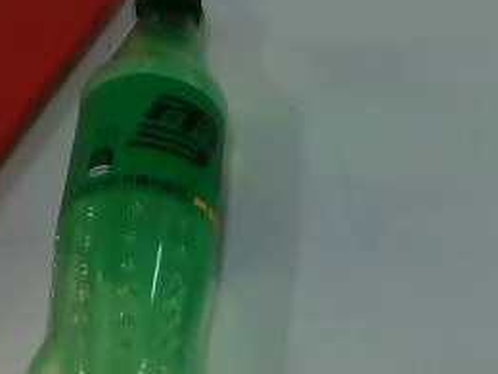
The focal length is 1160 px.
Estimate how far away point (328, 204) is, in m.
0.50
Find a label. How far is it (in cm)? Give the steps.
Pixel: (148, 133)
Edge pixels: (75, 137), (223, 156)
Size in pixels = sqrt((223 - 75)^2 + (156 - 137)^2) = 149 px
Real size: about 5.8 cm
Distance from the camera = focal length * real size / size in pixels = 1160 * 5.8 / 149 = 45.2 cm
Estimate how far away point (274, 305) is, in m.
0.47
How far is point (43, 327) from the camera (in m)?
0.46
